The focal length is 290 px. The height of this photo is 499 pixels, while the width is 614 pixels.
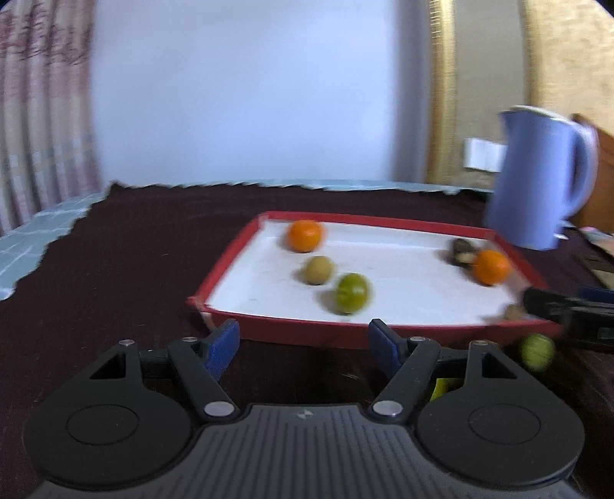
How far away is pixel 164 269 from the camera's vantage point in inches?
11.85

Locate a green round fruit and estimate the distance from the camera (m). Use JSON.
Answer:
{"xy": [351, 293], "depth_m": 0.230}

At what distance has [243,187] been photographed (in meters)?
0.58

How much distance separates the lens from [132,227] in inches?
16.03

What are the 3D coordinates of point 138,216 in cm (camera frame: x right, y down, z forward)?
(-29.6, -7.0, 44.9)

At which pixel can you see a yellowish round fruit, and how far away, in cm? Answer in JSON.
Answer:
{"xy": [318, 269], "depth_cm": 27.0}

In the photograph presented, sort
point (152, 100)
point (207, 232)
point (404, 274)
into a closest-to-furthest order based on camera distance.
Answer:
point (404, 274) → point (207, 232) → point (152, 100)

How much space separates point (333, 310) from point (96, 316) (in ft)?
0.75

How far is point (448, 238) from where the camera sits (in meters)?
0.34

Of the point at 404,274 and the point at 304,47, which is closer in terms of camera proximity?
the point at 404,274

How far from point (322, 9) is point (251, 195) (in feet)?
2.19

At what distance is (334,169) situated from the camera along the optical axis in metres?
0.89

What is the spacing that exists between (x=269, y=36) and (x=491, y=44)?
68.8 centimetres

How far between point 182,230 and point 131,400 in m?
0.38

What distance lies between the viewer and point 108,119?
0.82 m

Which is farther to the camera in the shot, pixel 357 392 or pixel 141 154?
pixel 141 154

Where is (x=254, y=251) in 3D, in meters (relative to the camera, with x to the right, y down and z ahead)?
(-0.057, -0.004, 0.322)

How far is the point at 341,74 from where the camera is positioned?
742mm

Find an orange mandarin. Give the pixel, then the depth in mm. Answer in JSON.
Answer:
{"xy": [304, 236], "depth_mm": 324}

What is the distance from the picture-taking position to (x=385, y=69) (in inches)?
28.31
